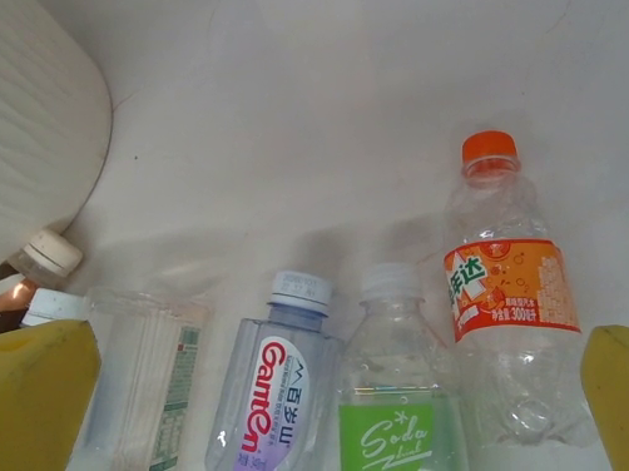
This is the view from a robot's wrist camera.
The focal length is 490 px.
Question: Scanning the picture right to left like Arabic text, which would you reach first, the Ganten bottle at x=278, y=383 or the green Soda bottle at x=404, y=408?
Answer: the green Soda bottle

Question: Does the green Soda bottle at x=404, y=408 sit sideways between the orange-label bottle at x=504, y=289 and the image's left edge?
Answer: yes

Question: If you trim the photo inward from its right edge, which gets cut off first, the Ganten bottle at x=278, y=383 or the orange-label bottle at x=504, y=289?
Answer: the orange-label bottle

